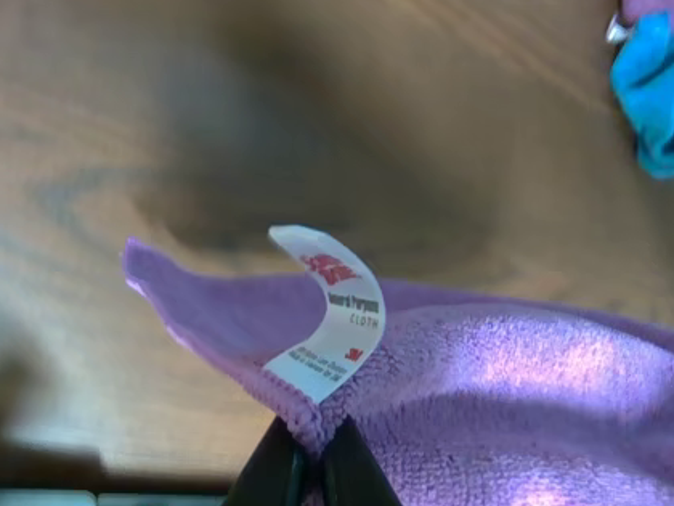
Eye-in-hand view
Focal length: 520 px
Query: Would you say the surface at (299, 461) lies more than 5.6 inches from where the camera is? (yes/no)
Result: no
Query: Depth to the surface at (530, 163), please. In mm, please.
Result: About 510 millimetres.
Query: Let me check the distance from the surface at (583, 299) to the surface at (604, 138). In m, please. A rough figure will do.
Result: Close to 0.17 metres.
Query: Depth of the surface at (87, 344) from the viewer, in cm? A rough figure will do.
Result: That's 32 centimetres.
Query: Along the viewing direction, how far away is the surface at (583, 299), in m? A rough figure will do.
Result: 0.55 metres, roughly.
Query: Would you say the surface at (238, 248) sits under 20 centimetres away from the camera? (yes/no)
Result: no
